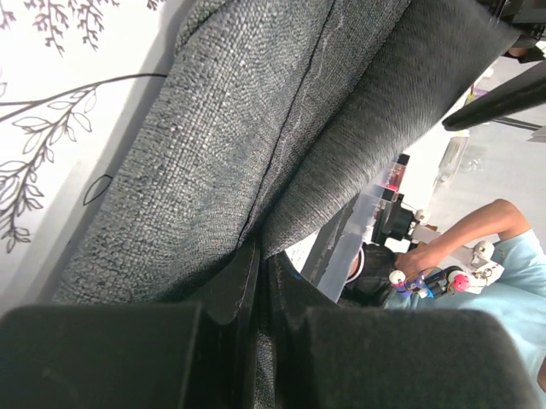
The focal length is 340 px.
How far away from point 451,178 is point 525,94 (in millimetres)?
2933

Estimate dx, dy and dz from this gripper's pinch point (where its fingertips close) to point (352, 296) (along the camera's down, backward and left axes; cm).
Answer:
(27.0, -92.7, -28.0)

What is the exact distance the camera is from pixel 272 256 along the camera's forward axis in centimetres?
12.4

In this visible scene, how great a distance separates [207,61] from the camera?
0.244 ft

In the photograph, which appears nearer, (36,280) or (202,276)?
(36,280)

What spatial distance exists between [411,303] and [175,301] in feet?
3.067

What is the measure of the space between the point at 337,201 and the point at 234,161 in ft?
0.177

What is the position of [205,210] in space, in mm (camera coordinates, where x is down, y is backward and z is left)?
(1, -93, 17)

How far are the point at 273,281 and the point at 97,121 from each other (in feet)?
0.205

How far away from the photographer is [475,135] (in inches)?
104.55

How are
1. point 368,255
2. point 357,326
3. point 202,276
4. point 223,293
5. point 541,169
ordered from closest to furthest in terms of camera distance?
point 357,326 → point 223,293 → point 202,276 → point 368,255 → point 541,169

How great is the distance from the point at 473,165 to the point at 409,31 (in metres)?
2.976

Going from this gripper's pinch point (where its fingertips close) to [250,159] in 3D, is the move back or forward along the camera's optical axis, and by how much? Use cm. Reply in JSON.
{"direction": "back", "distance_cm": 3.7}

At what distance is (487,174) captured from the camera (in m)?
2.613

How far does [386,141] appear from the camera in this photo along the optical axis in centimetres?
13.2

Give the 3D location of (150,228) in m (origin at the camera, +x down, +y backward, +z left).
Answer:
(0.005, -0.077, 0.027)

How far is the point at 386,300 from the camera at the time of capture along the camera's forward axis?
3.160ft

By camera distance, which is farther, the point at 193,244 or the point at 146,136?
the point at 193,244

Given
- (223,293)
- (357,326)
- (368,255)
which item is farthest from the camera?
(368,255)

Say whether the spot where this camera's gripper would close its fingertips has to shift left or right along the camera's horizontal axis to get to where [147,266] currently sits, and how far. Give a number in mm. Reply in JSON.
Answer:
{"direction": "left", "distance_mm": 27}

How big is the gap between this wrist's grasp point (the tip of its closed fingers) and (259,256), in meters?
0.022

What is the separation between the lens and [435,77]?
5.27 inches

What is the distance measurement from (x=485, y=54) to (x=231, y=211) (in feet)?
0.397

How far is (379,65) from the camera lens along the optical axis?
14.4cm

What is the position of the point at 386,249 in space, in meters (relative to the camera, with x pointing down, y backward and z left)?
(0.128, -1.028, -0.371)

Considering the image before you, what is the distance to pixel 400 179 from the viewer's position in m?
0.904
